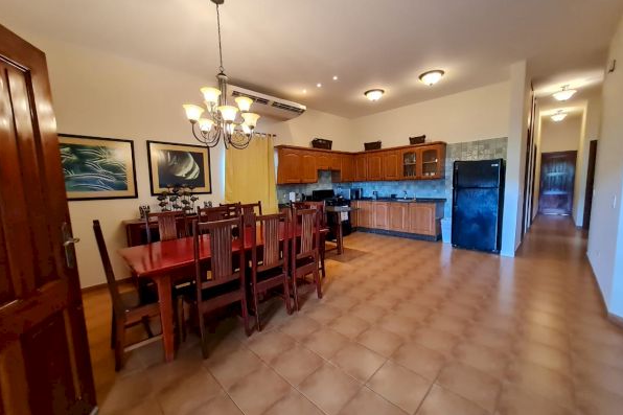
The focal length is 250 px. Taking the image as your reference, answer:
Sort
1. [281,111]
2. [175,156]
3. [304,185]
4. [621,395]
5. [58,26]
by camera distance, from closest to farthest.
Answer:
[621,395] → [58,26] → [175,156] → [281,111] → [304,185]

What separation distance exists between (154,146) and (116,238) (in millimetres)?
1347

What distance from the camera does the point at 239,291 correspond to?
215 cm

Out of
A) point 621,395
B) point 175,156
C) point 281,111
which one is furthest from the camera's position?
point 281,111

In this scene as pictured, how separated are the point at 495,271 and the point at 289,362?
3209 millimetres

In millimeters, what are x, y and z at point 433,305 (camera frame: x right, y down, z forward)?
(1243, 1006, 2583)

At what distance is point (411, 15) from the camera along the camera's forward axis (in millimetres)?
2609

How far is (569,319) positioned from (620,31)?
3072 millimetres

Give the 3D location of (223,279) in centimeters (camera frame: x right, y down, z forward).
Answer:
(-71, 58, 203)

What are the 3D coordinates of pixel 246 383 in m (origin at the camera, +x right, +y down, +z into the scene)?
(-0.43, 1.16, 1.66)

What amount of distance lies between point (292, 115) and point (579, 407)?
15.7 feet

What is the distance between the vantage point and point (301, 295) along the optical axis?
2939 millimetres

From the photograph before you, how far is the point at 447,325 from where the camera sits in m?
2.23

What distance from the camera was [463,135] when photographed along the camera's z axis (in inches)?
198

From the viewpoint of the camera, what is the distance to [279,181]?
5.13 meters

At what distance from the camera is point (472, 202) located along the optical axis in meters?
4.47

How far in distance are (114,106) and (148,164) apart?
806 millimetres

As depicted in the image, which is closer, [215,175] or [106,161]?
[106,161]

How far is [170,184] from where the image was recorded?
12.3 feet

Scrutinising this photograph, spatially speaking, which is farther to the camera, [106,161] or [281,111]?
[281,111]

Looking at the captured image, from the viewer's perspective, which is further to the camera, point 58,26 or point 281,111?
point 281,111

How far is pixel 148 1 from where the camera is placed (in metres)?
2.32

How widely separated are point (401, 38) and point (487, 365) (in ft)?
11.1
